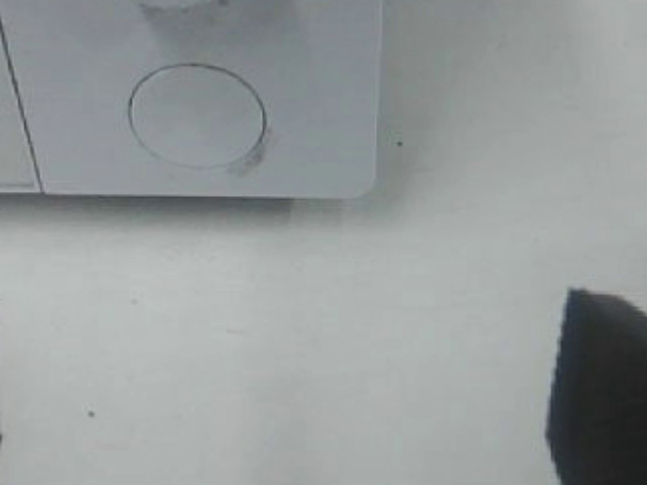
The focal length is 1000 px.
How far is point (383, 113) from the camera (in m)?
0.33
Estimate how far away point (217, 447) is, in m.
0.24
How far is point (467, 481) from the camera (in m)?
0.23
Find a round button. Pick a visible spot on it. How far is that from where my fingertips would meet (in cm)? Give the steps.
Where the fingertips would meet: at (276, 368), depth ≈ 12.0 cm
Round button: at (197, 113), depth ≈ 25.6 cm
Forward = object depth − fingertip depth = 25.6 − 12.0 = 13.6 cm
Right of the fingertips ≈ -2.0 cm
Down from the fingertips ≈ -3.0 cm
Straight-line distance = √(forward² + right² + down²) = √(13.6² + (-2.0)² + (-3.0)²) = 14.1 cm
